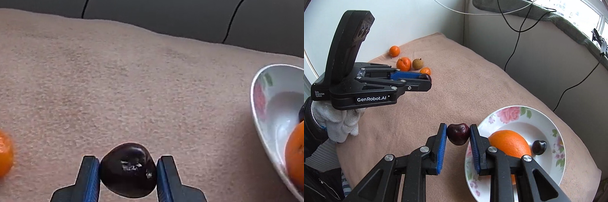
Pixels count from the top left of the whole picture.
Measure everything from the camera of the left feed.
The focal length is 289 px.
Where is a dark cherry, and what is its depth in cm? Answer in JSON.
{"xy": [128, 170], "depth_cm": 11.1}
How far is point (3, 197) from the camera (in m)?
0.14
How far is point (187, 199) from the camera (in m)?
0.09
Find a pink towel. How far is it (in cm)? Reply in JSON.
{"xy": [49, 79], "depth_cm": 21.6}
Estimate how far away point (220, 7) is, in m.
0.44
